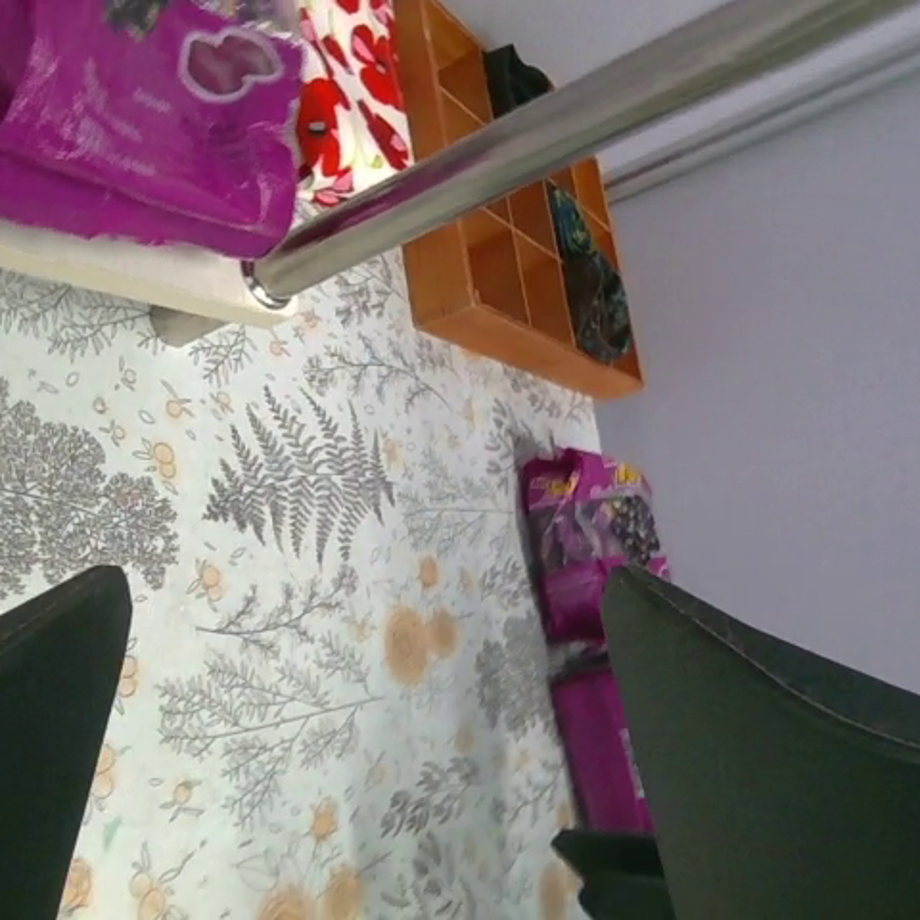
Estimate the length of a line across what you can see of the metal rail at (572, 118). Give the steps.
True span ≈ 2.3 cm
Endpoints: (559, 89), (589, 153)
Span in the image = √((589 − 559)² + (153 − 89)²) = 71 px
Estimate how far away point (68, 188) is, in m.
0.23
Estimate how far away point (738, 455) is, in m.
0.82
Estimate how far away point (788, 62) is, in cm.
23.9
